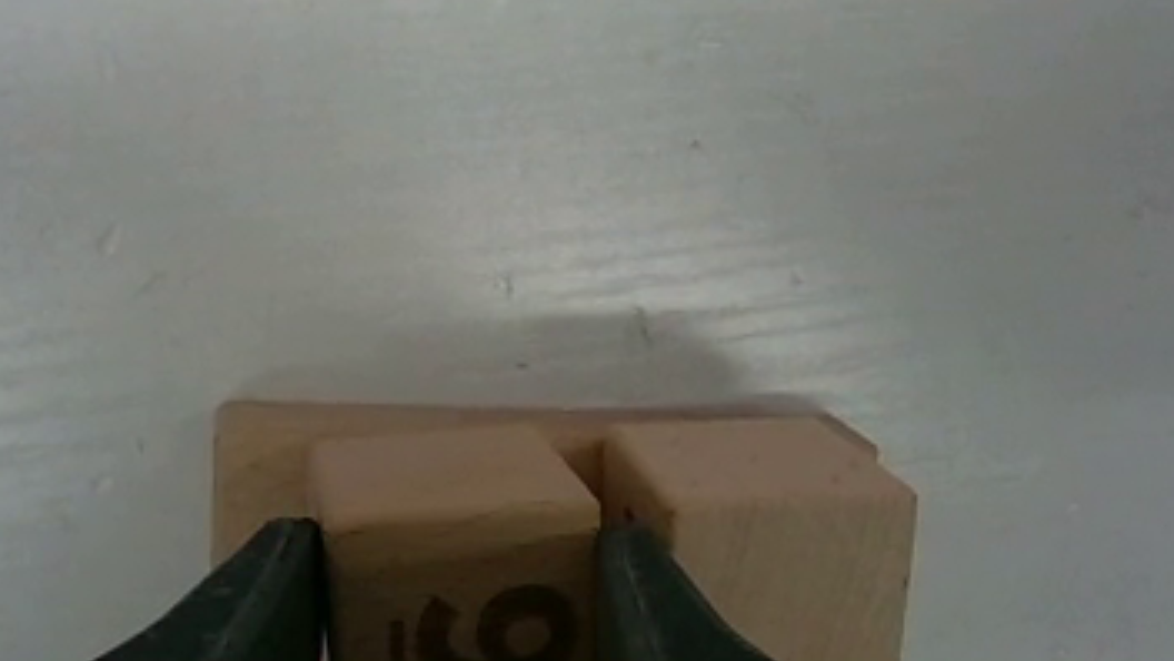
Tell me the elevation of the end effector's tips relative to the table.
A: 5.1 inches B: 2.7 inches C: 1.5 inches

C

